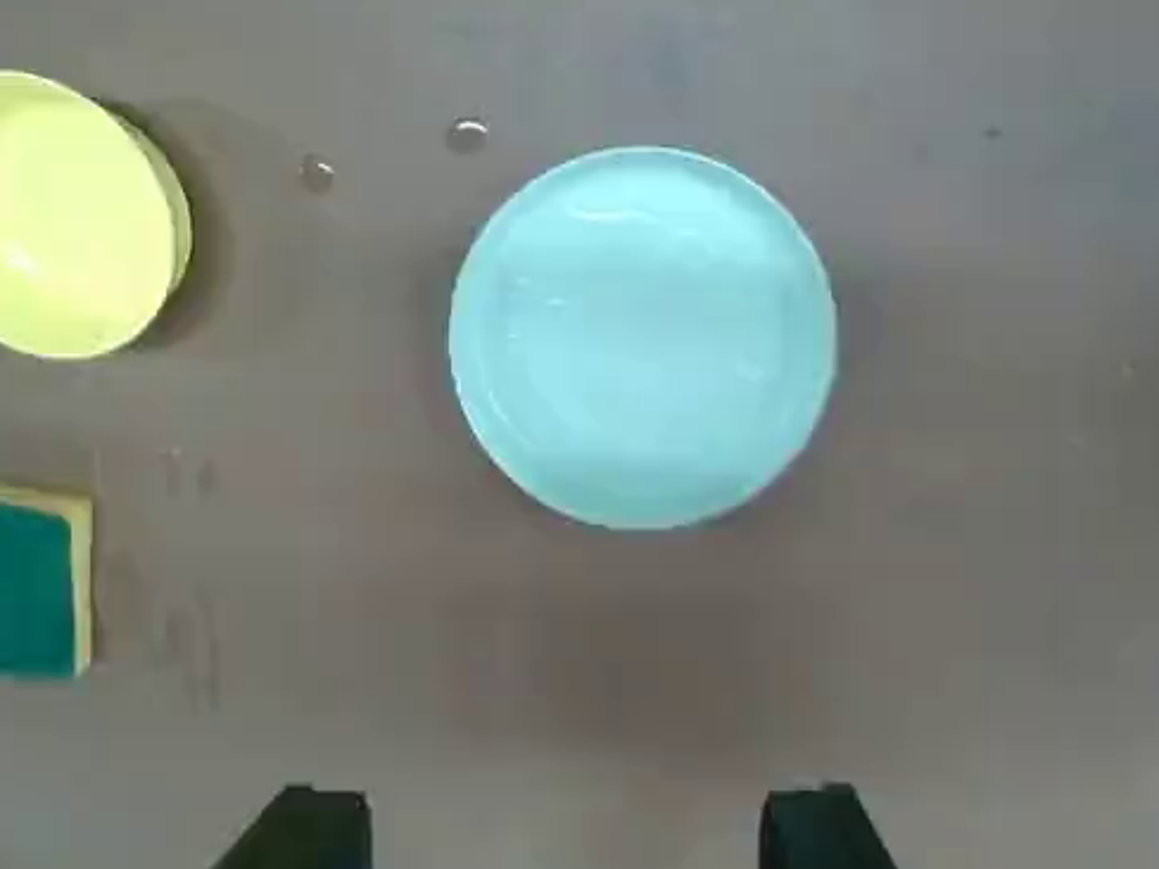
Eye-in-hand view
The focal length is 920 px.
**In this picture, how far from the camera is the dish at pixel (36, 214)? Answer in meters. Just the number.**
0.429

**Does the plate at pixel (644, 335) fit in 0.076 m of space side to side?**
no

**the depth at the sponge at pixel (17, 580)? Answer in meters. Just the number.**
0.494

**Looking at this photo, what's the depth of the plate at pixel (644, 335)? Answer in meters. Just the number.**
0.453

